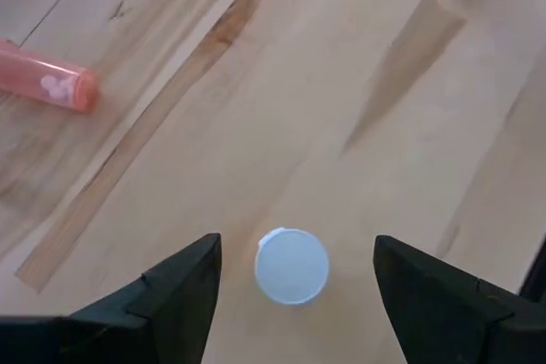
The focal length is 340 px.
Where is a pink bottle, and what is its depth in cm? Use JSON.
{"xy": [24, 73], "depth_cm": 18.0}
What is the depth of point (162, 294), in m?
0.07
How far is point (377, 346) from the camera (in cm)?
18.8
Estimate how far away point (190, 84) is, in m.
0.20
